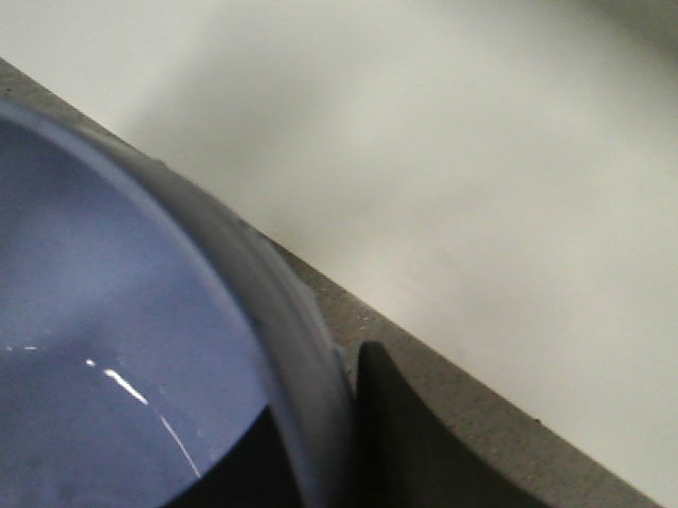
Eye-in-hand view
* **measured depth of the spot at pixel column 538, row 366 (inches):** 14.0
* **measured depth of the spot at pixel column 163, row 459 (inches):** 6.0
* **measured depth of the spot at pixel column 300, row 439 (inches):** 3.0
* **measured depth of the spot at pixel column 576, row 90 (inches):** 9.3
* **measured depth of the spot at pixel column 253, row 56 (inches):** 11.8
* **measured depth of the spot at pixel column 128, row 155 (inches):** 5.3
